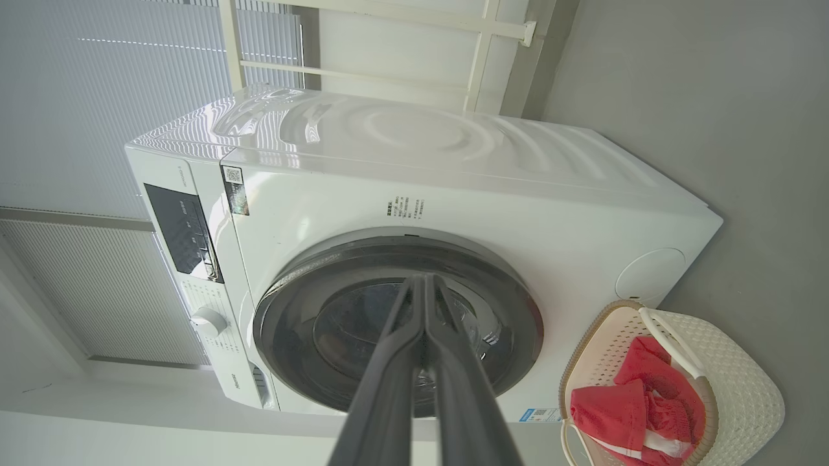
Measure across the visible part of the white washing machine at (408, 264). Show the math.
True size ~ 74.5 cm
Opposite edges: (158, 233), (662, 297)
Apparent size = sqrt((662 - 158)**2 + (297 - 233)**2) = 508 px
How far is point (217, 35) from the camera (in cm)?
102.7
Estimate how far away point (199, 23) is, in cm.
100.9
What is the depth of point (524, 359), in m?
0.51
